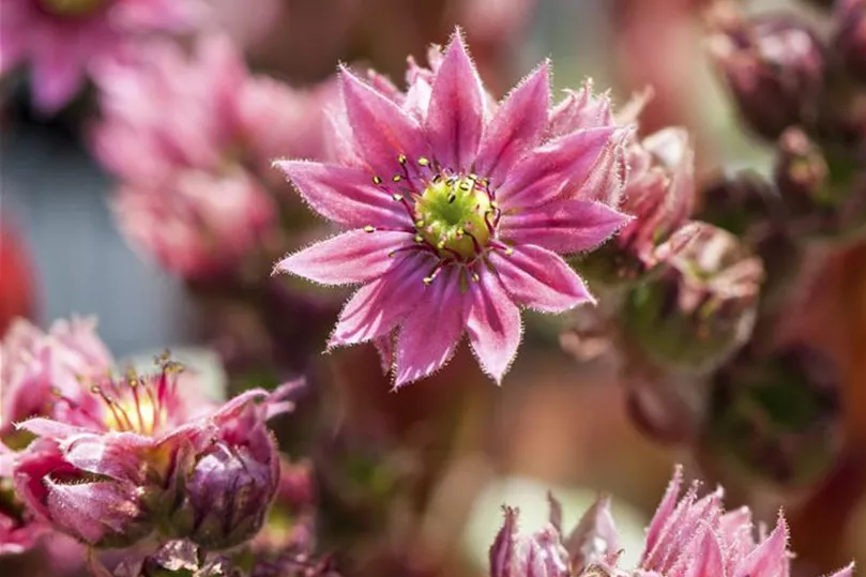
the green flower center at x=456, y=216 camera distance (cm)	16.0
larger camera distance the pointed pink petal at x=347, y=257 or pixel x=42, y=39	pixel x=42, y=39
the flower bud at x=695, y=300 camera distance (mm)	169
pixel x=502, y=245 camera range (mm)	156
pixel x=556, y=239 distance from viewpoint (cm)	15.3
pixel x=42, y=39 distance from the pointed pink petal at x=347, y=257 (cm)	6.9
